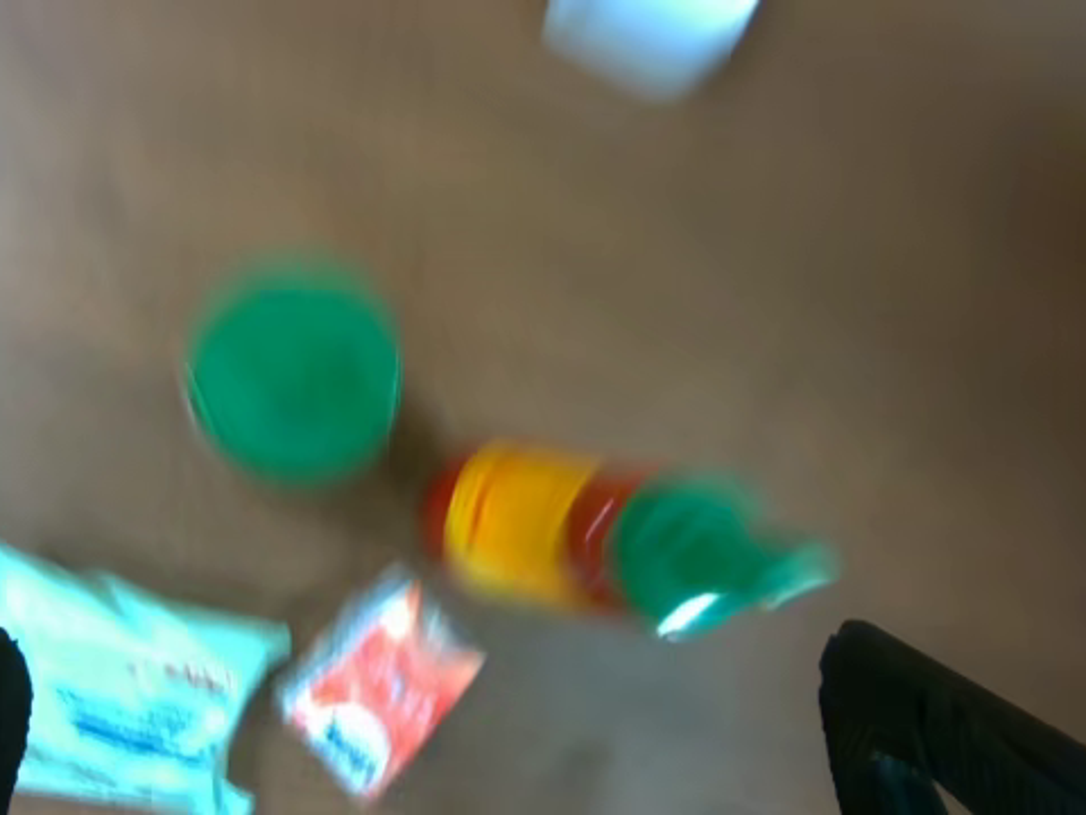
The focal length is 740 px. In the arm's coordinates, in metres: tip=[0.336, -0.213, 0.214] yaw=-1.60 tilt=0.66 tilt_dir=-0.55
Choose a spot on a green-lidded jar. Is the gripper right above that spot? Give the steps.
Green-lidded jar: pixel (292, 363)
Going straight down, the gripper lands at: (241, 542)
Offset right in the picture ≈ 0.004 m
Offset up in the picture ≈ 0.061 m
Picture right, in the arm's axes = (cos(yaw), sin(yaw)) = (cos(-1.60), sin(-1.60)) = (-0.029, -1.000)
Picture up, in the arm's axes = (-sin(yaw), cos(yaw)) = (1.000, -0.029)
Move = offset right · picture right + offset up · picture up = 0.004 · (-0.029, -1.000) + 0.061 · (1.000, -0.029) = (0.061, -0.006) m
Target = tip + move = (0.336, -0.213) + (0.061, -0.006) = (0.397, -0.219) m
Distance to move = √(0.061² + (-0.006)²) = 0.061 m
Lined up (within 0.02 m)? 0.061 ≥ 0.02, so no
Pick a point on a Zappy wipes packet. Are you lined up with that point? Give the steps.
Zappy wipes packet: pixel (148, 664)
Going straight down, the gripper lands at: (241, 542)
Offset right in the picture ≈ -0.034 m
Offset up in the picture ≈ -0.041 m
Picture right, in the arm's axes = (cos(yaw), sin(yaw)) = (cos(-1.60), sin(-1.60)) = (-0.029, -1.000)
Picture up, in the arm's axes = (-sin(yaw), cos(yaw)) = (1.000, -0.029)
Move = offset right · picture right + offset up · picture up = -0.034 · (-0.029, -1.000) + (-0.041) · (1.000, -0.029) = (-0.040, 0.035) m
Target = tip + move = (0.336, -0.213) + (-0.040, 0.035) = (0.296, -0.178) m
Distance to move = √((-0.040)² + 0.035²) = 0.053 m
Lined up (within 0.02 m)? 0.053 ≥ 0.02, so no
